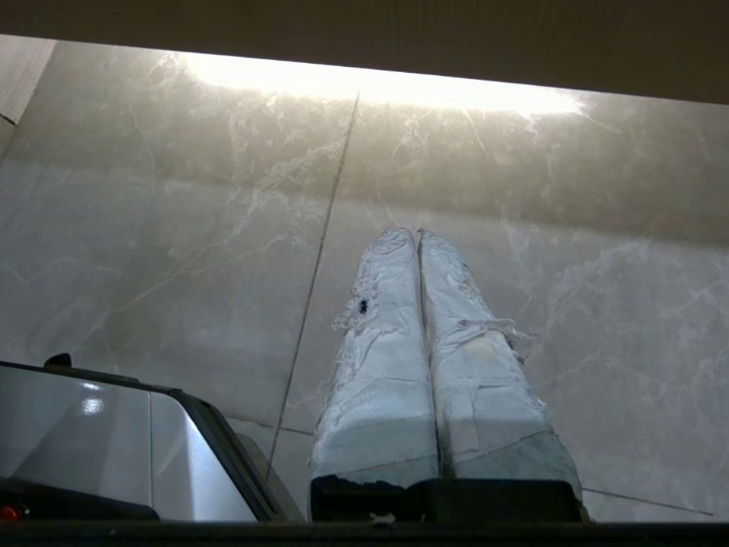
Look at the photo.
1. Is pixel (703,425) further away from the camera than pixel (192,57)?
No.
